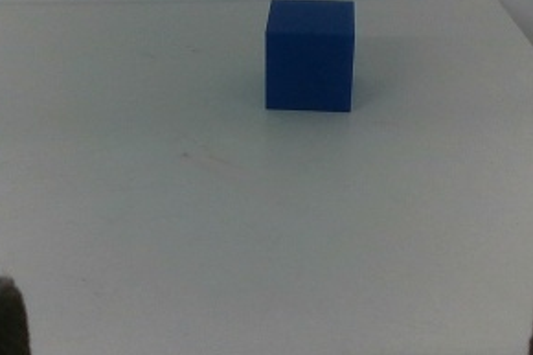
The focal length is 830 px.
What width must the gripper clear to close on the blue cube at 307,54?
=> ~5.0 centimeters
